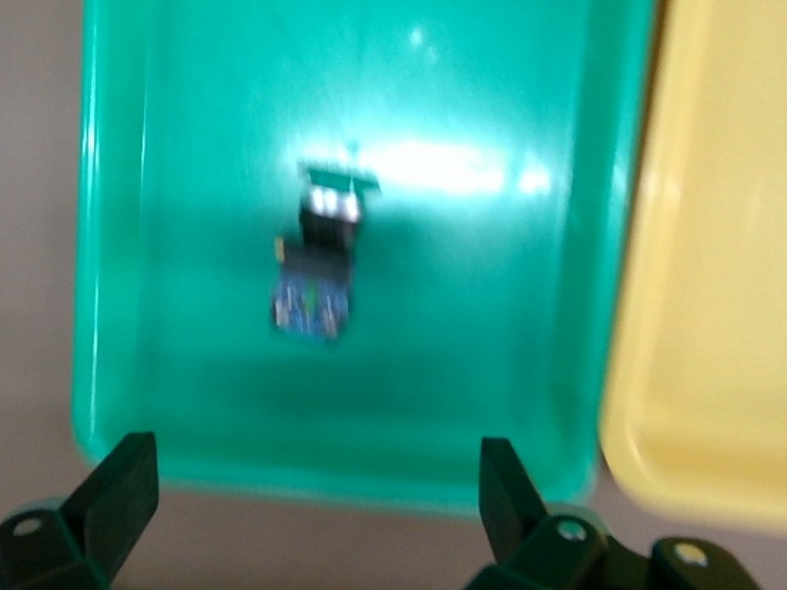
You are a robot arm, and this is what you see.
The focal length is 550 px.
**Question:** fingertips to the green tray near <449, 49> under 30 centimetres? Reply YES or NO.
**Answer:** YES

